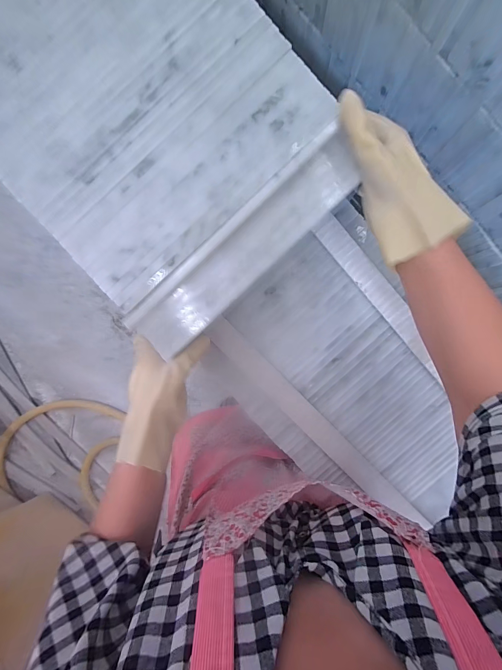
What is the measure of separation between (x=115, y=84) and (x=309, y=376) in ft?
1.31

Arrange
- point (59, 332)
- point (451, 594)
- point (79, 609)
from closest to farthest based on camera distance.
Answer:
point (451, 594) → point (79, 609) → point (59, 332)

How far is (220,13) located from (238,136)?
115mm

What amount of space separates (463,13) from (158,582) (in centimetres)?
53.6

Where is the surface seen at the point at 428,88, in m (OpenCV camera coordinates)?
(0.197, -0.275, 0.332)

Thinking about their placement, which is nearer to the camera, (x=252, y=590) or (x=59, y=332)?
(x=252, y=590)

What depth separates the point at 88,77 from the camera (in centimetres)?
29.2

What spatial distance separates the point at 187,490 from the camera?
1.560 feet

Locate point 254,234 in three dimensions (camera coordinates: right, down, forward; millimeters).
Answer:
(3, -103, 307)

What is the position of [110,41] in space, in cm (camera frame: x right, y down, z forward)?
(-13.6, -28.5, 29.0)

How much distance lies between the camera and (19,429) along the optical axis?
1.19m

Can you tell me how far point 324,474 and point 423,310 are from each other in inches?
11.04

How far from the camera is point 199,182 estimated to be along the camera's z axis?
30.5cm

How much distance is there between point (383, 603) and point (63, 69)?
0.51m

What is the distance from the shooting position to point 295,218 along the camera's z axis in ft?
1.01

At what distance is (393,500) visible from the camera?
0.45 m

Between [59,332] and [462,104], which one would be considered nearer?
[462,104]

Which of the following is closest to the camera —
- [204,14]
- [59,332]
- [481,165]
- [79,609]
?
[79,609]

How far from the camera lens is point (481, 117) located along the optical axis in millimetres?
311

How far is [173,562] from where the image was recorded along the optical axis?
0.790 feet

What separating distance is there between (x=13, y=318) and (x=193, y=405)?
2.570ft

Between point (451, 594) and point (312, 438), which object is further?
point (312, 438)

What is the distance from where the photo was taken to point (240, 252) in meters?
0.31
